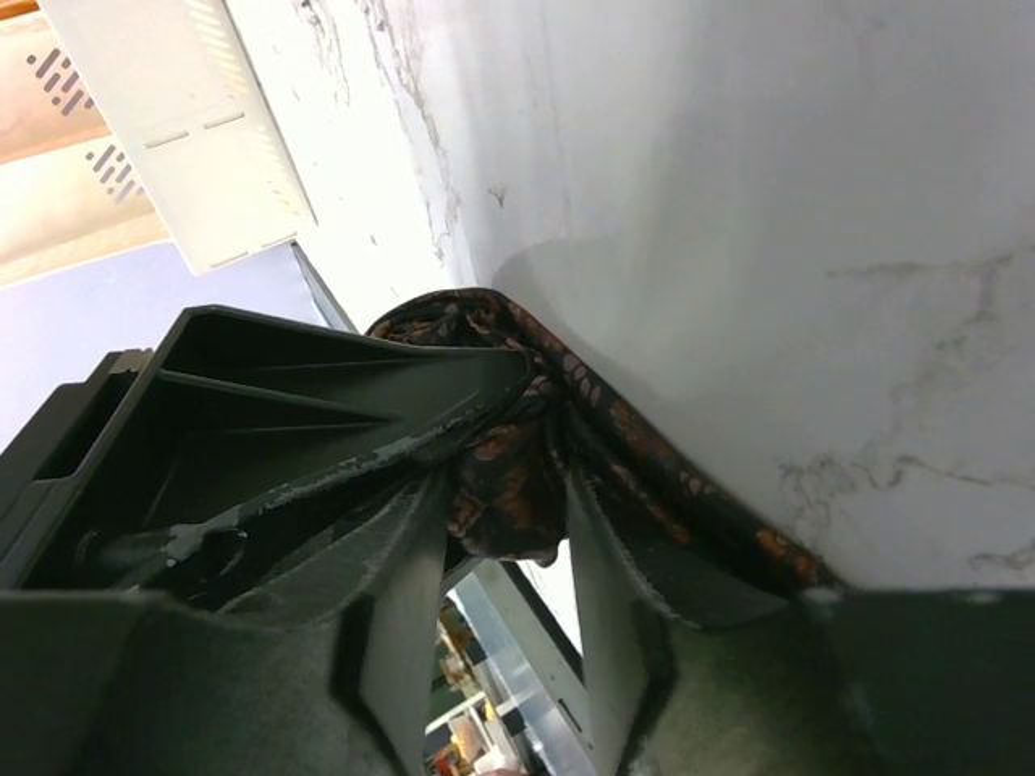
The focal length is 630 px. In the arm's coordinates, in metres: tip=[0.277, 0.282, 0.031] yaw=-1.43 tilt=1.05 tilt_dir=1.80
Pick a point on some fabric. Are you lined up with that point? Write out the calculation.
Fabric: pixel (508, 505)
Spot straight below the gripper: (506, 477)
Error right in the image ~ 0.006 m
Error up in the image ~ -0.002 m
Image right, in the arm's axes = (cos(yaw), sin(yaw)) = (cos(-1.43), sin(-1.43)) = (0.140, -0.990)
Image up, in the arm's axes = (-sin(yaw), cos(yaw)) = (0.990, 0.140)
Move = error right * image right + error up * image up = 0.006 * (0.140, -0.990) + (-0.002) * (0.990, 0.140) = (-0.001, -0.006) m
Target = tip + move = (0.277, 0.282) + (-0.001, -0.006) = (0.276, 0.276) m
Distance to move = sqrt((-0.001)**2 + (-0.006)**2) = 0.006 m
Lined up (within 0.02 m)? 0.006 < 0.02, so yes
